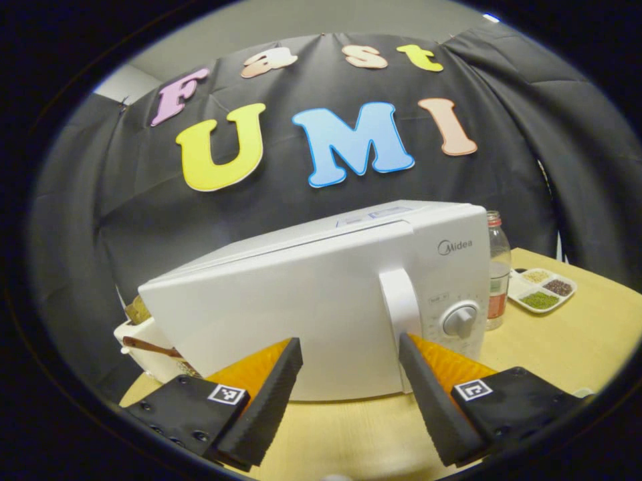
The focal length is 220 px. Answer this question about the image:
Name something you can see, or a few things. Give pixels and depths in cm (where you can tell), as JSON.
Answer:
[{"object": "wooden table", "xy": [574, 333]}, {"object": "control knob", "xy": [460, 319], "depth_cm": 16.8}, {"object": "white microwave", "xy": [320, 300], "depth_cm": 17.4}, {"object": "bottle", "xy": [497, 268], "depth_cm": 24.4}]

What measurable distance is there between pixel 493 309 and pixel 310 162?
0.673 metres

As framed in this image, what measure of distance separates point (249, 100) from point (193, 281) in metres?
0.822

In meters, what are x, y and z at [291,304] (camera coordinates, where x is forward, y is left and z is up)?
(0.178, 0.027, -0.063)

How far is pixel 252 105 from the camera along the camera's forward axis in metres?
0.634

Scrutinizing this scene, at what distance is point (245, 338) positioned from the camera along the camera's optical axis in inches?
7.64

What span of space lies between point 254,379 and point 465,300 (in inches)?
7.87

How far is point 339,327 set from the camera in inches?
7.06

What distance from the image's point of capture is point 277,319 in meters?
0.183

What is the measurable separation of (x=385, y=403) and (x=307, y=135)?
2.676 ft

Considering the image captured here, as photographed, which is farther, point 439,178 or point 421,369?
point 439,178

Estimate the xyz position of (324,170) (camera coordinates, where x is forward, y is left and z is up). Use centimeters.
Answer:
(66.3, -0.8, 25.8)

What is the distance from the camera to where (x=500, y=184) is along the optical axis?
62.0 centimetres

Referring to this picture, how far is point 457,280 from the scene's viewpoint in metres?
0.167

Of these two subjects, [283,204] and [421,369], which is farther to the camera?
[283,204]

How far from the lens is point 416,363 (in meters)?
0.093

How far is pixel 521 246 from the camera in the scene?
630mm

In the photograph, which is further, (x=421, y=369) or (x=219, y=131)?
(x=219, y=131)
